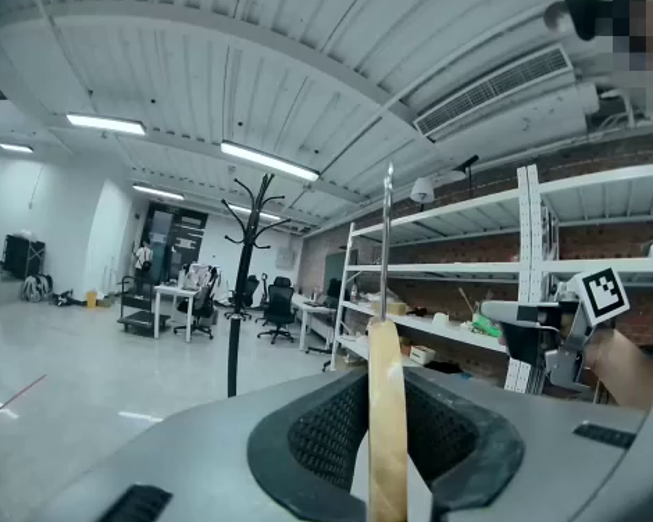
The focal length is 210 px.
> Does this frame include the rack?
Yep
